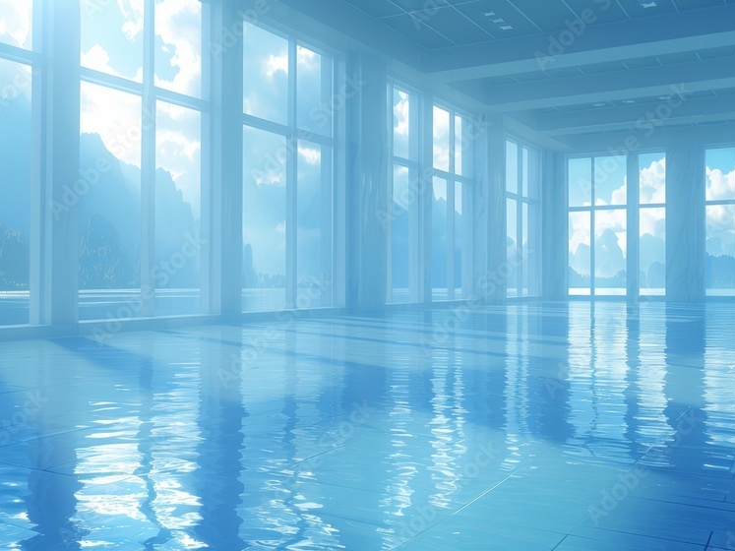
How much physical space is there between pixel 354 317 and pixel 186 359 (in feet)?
33.8

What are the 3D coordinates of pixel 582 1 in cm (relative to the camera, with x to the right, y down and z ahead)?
(499, -634, 1855)

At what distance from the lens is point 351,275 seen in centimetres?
2136

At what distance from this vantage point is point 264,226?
19.5 metres

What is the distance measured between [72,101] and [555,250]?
28.1m

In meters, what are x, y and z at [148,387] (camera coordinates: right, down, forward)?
(-1.90, 0.97, 6.93)

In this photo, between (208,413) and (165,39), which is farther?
(165,39)

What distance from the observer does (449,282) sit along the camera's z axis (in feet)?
92.8

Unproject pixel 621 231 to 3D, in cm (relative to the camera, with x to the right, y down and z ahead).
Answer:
(1162, -201, 3669)

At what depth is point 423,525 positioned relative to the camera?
305 centimetres

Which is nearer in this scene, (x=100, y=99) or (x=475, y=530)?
(x=475, y=530)

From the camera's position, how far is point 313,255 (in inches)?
838

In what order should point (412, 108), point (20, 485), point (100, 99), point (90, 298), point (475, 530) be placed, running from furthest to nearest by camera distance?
point (90, 298) → point (412, 108) → point (100, 99) → point (20, 485) → point (475, 530)

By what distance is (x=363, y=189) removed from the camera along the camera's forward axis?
2131cm

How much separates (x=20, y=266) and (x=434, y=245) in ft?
41.6

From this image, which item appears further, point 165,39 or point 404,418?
point 165,39

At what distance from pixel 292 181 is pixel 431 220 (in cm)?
734

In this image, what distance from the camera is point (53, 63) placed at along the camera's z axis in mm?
13031

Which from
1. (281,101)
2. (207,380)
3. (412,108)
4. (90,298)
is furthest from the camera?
(90,298)

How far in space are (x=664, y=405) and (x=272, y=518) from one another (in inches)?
152

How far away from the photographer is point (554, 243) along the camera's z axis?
37.8m

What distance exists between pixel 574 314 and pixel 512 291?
463 inches

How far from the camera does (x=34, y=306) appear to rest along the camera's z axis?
1299 centimetres
